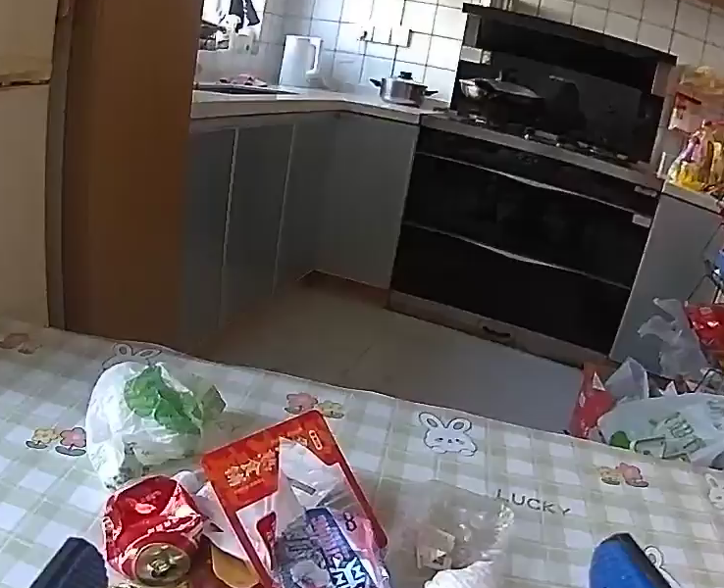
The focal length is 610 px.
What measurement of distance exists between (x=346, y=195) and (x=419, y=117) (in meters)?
0.427

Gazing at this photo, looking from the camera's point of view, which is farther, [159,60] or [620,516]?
[159,60]

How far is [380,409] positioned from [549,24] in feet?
6.858

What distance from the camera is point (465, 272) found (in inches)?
90.99

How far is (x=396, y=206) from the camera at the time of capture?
91.08 inches

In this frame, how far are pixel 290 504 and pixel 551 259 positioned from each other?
1.874 metres

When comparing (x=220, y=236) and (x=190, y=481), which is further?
(x=220, y=236)

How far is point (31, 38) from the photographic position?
32.03 inches

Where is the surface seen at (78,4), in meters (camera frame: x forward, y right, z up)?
(0.877, -0.476, 0.517)

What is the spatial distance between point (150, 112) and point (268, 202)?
32.55 inches

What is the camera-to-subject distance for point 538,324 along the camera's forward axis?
2272 mm

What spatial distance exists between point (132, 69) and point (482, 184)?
1.456m

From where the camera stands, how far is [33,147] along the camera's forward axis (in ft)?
2.944

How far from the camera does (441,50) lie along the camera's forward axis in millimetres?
2607

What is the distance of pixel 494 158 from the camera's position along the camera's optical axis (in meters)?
2.137

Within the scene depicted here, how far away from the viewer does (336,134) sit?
2295 millimetres

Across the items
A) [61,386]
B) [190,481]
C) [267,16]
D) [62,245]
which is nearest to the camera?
[190,481]

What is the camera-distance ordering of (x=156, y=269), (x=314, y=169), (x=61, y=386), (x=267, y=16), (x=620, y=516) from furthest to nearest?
(x=267, y=16) > (x=314, y=169) > (x=156, y=269) > (x=61, y=386) > (x=620, y=516)

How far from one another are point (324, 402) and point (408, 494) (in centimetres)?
21.3

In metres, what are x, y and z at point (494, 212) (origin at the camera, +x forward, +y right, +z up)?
(2.201, 0.490, 0.311)

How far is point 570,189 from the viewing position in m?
2.075

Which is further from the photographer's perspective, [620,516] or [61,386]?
[61,386]

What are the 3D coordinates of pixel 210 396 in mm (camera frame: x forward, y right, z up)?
(687, -178, -118)
